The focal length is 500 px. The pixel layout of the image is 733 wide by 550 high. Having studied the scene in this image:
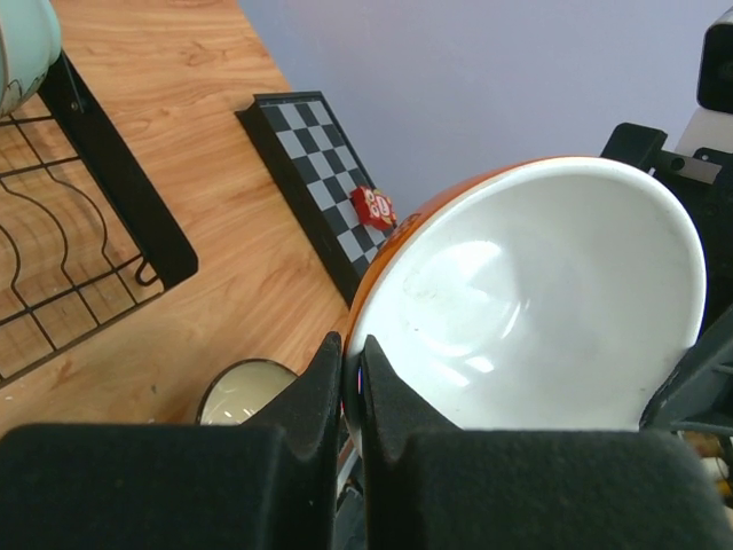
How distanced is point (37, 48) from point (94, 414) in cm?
24.3

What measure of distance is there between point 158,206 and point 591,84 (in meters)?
0.55

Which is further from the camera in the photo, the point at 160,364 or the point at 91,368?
the point at 160,364

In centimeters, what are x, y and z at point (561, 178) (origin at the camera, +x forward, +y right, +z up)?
(13.9, 5.4, 2.7)

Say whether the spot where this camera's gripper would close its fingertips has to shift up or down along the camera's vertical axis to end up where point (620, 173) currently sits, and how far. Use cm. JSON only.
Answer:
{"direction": "up", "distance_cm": 4.7}

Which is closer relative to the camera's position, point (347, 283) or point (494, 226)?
point (494, 226)

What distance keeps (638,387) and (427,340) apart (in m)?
0.07

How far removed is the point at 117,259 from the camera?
1.291 ft

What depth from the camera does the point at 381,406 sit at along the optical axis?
0.09 meters

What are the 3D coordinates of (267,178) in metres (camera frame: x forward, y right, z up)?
(0.599, -0.121, 0.117)

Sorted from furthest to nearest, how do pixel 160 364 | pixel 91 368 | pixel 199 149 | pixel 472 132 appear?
pixel 472 132 > pixel 199 149 > pixel 160 364 > pixel 91 368

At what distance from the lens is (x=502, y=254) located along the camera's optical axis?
16.7 centimetres

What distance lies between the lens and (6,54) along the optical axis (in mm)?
276

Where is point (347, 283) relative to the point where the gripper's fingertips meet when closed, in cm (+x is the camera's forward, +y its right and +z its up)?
(46.3, -1.9, 0.9)

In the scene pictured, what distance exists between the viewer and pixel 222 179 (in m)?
0.54

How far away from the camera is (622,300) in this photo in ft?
0.56

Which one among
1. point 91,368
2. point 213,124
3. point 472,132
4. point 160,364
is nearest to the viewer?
point 91,368

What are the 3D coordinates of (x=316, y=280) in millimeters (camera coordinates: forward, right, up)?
(595, -60, -6)

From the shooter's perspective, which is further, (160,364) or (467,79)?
(467,79)

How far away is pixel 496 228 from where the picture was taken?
0.16 metres

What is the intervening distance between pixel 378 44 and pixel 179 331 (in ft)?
1.65

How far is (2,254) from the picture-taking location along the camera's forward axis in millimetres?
331

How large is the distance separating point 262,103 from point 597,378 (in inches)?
20.52

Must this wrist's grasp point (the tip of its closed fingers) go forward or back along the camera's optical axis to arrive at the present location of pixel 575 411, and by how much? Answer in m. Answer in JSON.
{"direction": "forward", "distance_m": 0.027}

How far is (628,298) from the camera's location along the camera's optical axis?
0.551 ft

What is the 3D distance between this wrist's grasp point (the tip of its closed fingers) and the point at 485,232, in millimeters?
56

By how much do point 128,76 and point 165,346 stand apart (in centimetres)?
28.2
